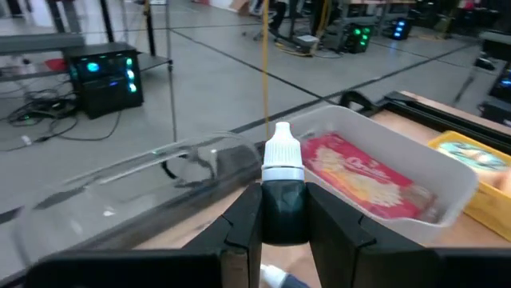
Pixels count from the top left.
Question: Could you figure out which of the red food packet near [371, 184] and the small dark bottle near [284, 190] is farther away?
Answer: The red food packet

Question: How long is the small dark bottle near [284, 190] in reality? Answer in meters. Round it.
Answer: Approx. 0.05 meters

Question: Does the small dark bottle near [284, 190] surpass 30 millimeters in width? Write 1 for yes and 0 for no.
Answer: 0

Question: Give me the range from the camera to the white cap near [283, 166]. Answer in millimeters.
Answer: Approx. 98 millimeters

